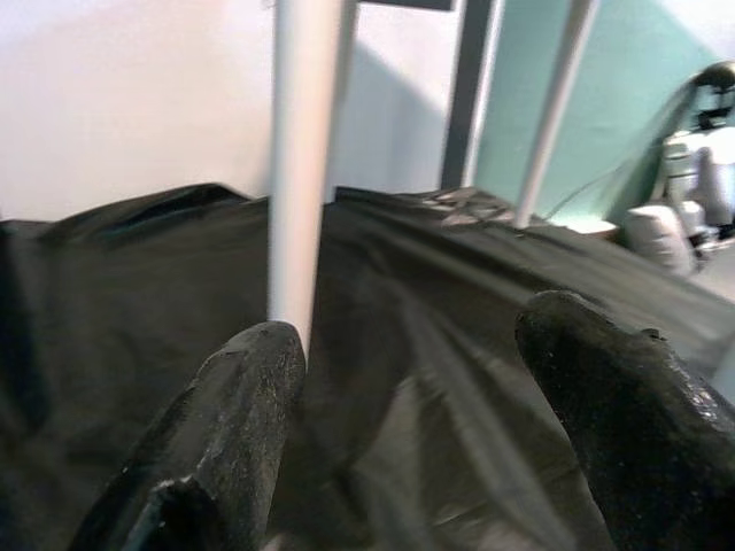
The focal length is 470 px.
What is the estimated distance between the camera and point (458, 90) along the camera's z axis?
0.969 metres

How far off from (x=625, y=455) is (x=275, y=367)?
5.8 centimetres

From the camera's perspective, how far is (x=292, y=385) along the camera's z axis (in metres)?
0.096

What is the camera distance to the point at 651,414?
2.53 inches

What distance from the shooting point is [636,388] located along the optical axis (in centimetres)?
6.7

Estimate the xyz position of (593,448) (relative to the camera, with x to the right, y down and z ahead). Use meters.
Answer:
(0.036, 0.029, 0.077)

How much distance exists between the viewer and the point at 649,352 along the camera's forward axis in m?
0.070

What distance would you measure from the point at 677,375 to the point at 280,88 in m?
0.246

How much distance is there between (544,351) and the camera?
9.3cm

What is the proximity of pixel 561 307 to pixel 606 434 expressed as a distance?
2.7 centimetres

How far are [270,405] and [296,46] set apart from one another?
0.717ft

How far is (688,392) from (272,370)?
0.064m

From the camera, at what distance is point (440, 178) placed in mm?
1060

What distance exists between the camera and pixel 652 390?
0.065 metres

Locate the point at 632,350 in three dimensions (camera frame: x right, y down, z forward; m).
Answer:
(0.040, 0.012, 0.072)

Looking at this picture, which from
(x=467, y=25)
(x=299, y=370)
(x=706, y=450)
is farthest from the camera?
(x=467, y=25)

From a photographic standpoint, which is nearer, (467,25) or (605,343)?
(605,343)

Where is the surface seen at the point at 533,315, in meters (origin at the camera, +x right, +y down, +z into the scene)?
(0.034, 0.009, 0.099)

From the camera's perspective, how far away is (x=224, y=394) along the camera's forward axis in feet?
0.225

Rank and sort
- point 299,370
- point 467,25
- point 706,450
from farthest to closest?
point 467,25 > point 299,370 > point 706,450

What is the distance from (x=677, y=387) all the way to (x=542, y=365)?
32 millimetres

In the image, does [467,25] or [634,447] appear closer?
[634,447]

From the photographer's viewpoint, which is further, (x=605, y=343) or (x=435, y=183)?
(x=435, y=183)
